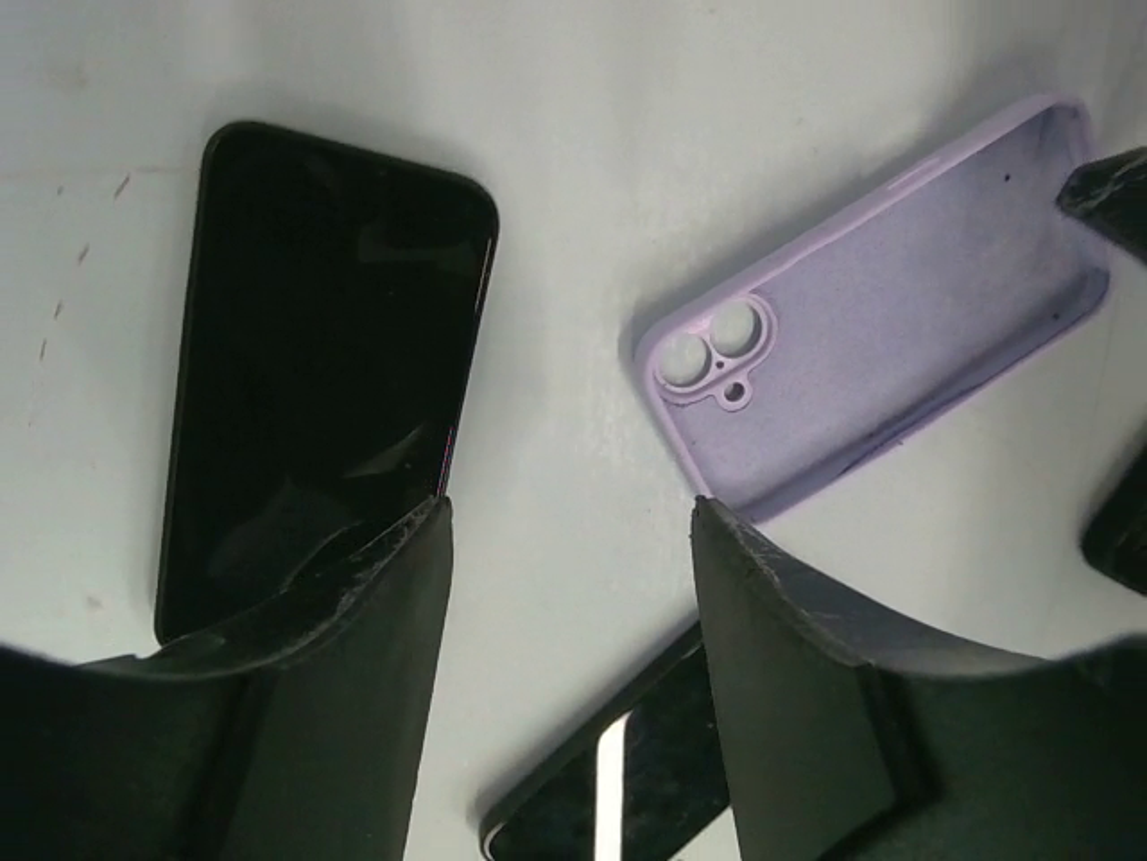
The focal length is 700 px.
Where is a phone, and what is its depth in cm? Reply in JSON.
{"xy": [341, 259], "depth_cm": 17.4}
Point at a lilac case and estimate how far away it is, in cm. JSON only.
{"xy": [945, 277], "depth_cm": 21.6}
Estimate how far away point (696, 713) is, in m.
0.24
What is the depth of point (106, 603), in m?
0.20
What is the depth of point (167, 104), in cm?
16.2
